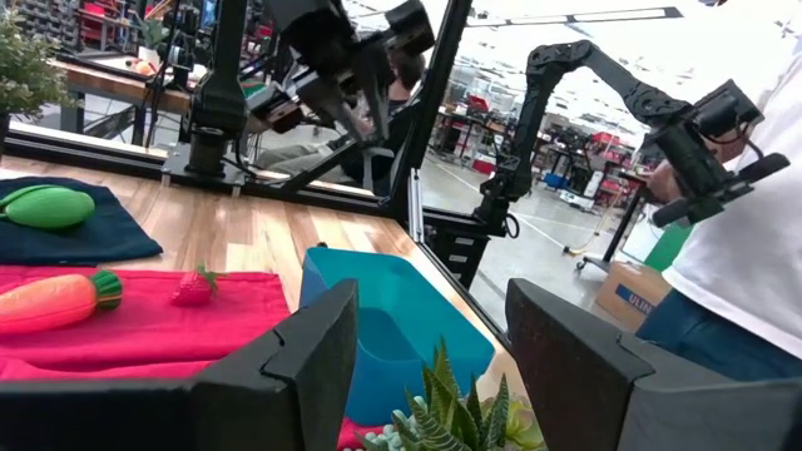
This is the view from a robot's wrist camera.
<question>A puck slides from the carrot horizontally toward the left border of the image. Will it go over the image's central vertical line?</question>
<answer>no</answer>
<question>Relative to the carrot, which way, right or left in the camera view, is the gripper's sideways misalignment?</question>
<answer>right</answer>
